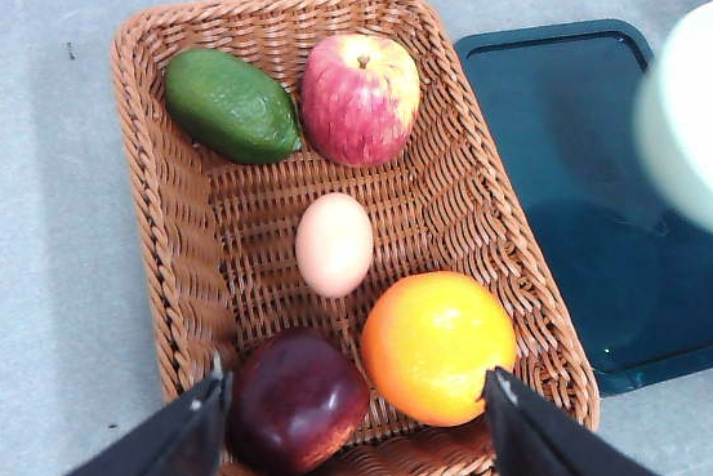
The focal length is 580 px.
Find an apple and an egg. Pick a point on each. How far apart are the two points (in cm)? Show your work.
Apple: at (360, 85), depth: about 31.7 cm
Egg: at (334, 239), depth: about 31.4 cm
Difference across the image: about 8.4 cm
Depth difference = 31.7 - 31.4 = 0.3 cm
Distance = sqrt(difference across the image^2 + depth difference^2) = sqrt(8.4^2 + 0.3^2) = 8.4 cm
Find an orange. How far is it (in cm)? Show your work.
Pixel: (433, 336)
Edge pixels: (396, 405), (479, 284)
Span in the image = sqrt((479 - 396)^2 + (405 - 284)^2) = 147 px
Real span: about 7.3 cm
Distance = focal length * real span / span in the image = 580 * 7.3 / 147 = 28.8 cm
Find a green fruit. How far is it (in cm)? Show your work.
Pixel: (227, 105)
Edge pixels: (167, 70), (299, 145)
Span in the image = sqrt((299 - 167)^2 + (145 - 70)^2) = 152 px
Real span: about 8.4 cm
Distance = focal length * real span / span in the image = 580 * 8.4 / 152 = 32.1 cm
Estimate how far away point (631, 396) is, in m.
0.36
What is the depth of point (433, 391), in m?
0.27
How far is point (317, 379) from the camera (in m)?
0.26
